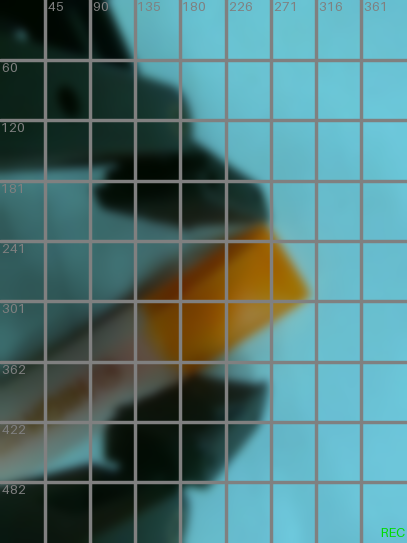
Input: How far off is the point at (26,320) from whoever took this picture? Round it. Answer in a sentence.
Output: That's 4 inches.
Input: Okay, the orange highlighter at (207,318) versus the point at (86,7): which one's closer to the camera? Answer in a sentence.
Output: That would be the point at (86,7).
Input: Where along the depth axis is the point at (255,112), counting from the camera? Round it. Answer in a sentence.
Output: I'd estimate 4 inches.
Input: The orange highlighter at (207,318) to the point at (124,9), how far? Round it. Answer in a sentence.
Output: I get 4 inches.
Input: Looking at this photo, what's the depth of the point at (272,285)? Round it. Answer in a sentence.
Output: I'd estimate 4 inches.
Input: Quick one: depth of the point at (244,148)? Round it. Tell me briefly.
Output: About 4 inches.
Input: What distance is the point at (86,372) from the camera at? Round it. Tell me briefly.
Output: Somewhere near 4 inches.
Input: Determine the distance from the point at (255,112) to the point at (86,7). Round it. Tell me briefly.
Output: Best guess: 2 inches.
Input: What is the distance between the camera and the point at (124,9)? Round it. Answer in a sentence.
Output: The depth is 4 inches.
